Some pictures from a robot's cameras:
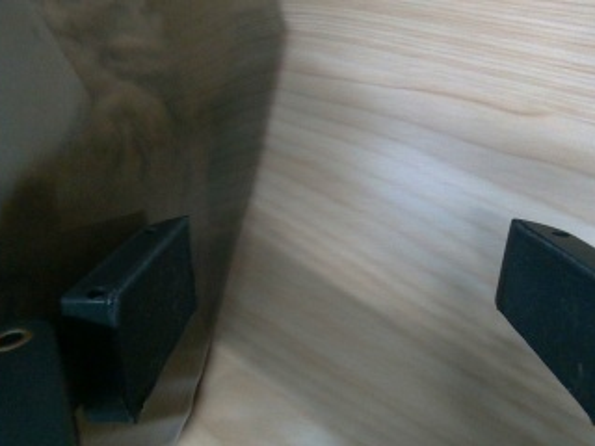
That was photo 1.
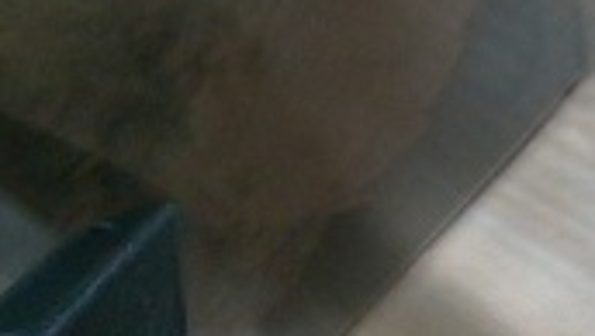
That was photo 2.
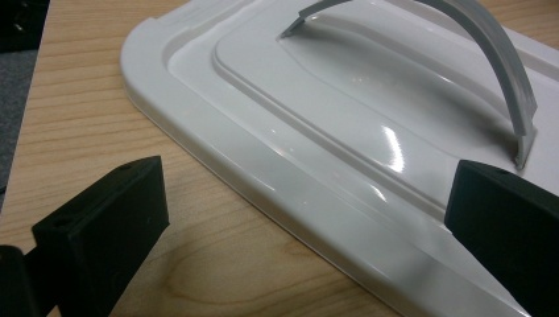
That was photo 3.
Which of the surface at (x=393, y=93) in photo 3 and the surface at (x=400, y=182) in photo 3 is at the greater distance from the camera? surface at (x=393, y=93) in photo 3
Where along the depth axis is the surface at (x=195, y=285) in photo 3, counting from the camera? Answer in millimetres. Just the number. 101
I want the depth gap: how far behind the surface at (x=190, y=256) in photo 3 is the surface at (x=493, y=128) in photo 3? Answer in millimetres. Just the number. 30
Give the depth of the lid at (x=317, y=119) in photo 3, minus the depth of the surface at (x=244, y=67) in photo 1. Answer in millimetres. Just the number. -52
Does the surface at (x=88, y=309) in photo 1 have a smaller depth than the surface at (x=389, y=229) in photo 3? yes
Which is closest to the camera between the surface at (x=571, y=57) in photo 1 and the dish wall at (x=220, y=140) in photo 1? surface at (x=571, y=57) in photo 1
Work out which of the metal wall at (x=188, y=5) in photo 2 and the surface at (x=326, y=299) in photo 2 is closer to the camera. metal wall at (x=188, y=5) in photo 2
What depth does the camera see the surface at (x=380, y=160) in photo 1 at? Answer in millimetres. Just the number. 142
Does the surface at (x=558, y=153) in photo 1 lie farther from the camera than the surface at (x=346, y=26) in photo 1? no
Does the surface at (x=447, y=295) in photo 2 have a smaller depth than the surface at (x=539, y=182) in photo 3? no
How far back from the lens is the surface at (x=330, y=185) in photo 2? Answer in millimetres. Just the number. 123
